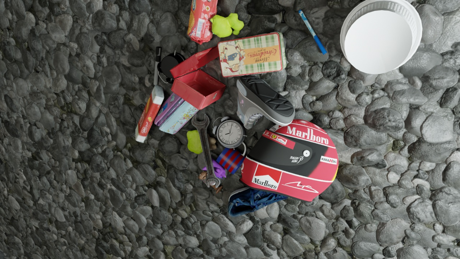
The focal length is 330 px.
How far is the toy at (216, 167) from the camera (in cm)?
119.1
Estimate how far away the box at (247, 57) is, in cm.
101.2
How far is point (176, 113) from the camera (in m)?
1.147
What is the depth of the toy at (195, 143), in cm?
120.2
